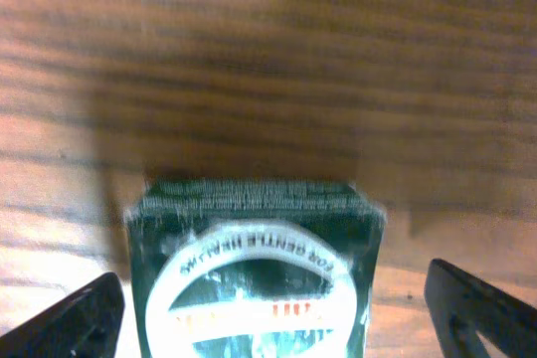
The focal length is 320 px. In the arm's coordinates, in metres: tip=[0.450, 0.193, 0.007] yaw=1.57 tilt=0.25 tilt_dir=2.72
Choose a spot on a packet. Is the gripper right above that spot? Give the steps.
Packet: pixel (254, 250)
Where the gripper would land: (265, 296)
Error right in the picture ~ -0.004 m
Error up in the picture ~ 0.017 m
Picture right, in the arm's axes = (cos(yaw), sin(yaw)) = (cos(1.57), sin(1.57)) = (0.001, 1.000)
Picture up, in the arm's axes = (-sin(yaw), cos(yaw)) = (-1.000, 0.001)
Move = error right * picture right + error up * picture up = -0.004 * (0.001, 1.000) + 0.017 * (-1.000, 0.001) = (-0.017, -0.004) m
Target = tip + move = (0.450, 0.193) + (-0.017, -0.004) = (0.433, 0.189) m
Distance to move = sqrt((-0.017)**2 + (-0.004)**2) = 0.017 m
Lined up (within 0.02 m)? 0.017 < 0.02, so yes
